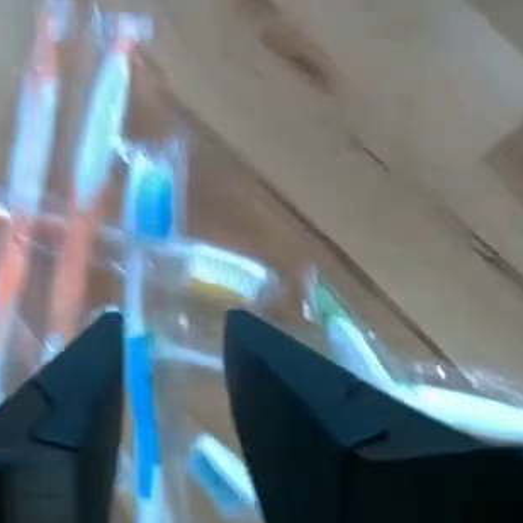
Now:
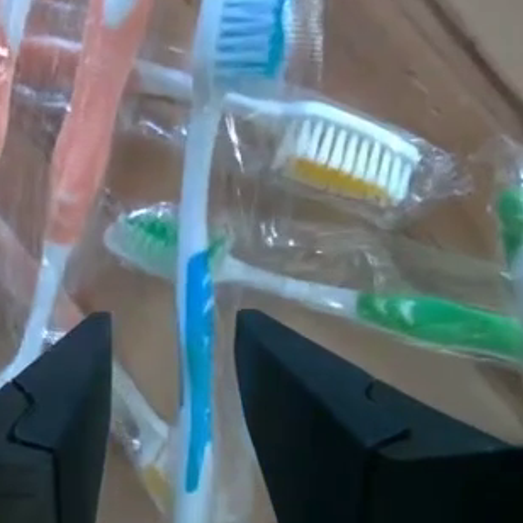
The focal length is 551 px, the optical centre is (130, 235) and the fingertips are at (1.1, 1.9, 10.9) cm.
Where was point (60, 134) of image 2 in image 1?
[55, 270]
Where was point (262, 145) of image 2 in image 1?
[170, 271]
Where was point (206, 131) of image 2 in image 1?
[132, 264]
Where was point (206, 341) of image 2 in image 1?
[147, 396]
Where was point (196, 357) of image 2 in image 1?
[140, 408]
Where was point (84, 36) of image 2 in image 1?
[67, 214]
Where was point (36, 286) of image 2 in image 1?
[42, 361]
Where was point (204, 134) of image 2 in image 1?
[136, 266]
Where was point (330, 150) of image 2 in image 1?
[211, 273]
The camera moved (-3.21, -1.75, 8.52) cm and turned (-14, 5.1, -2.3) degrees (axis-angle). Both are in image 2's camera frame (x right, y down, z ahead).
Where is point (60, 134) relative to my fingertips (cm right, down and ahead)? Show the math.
Match in image 1: (55, 270)
Lens distortion: small
With the camera's turn undone = (55, 270) rotated by (14, -5.1, 2.3) degrees = (4, 129)
Shift in x = 4 − 60 = -56 px
Pixels from centre = 4 − 130 = -126 px
Depth = (focal length × move right − pixels from centre × move ahead) ÷ shift = (551 × (-3.21) − (-126) × 8.52) ÷ (-56) = (-1768.71 − (-1073.52)) ÷ (-56) = -695.19 ÷ (-56) = 12.4 cm
Right of the camera = (x − centre x) × depth ÷ focal length = (60 − 130) × 12.4 ÷ 551 = -1.6 cm
Down from the camera = (y − centre y) × depth ÷ focal length = (134 − 235) × 12.4 ÷ 551 = -2.3 cm
From the fingertips = (right, down, depth) − fingertips = (-1.6, -2.3, 12.4) − (1.1, 1.9, 10.9) = (-2.7, -4.2, 1.5) cm
If I closed now, would that point be between the fingertips? no
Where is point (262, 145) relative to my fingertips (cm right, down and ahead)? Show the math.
Match in image 1: (170, 271)
Lens distortion: small
With the camera's turn undone = (170, 271) rotated by (14, -5.1, 2.3) degrees = (122, 136)
Shift in x = 122 − 262 = -140 px
Pixels from centre = 122 − 130 = -8 px
Depth = (focal length × move right − pixels from centre × move ahead) ÷ shift = (551 × (-3.21) − (-8) × 8.52) ÷ (-140) = (-1768.71 − (-68.16)) ÷ (-140) = -1700.55 ÷ (-140) = 12.1 cm
Right of the camera = (x − centre x) × depth ÷ focal length = (262 − 130) × 12.1 ÷ 551 = 2.9 cm
Down from the camera = (y − centre y) × depth ÷ focal length = (145 − 235) × 12.1 ÷ 551 = -2.0 cm
From the fingertips = (right, down, depth) − fingertips = (2.9, -2.0, 12.1) − (1.1, 1.9, 10.9) = (1.8, -3.9, 1.2) cm
If I closed now, would that point be between the fingertips? no
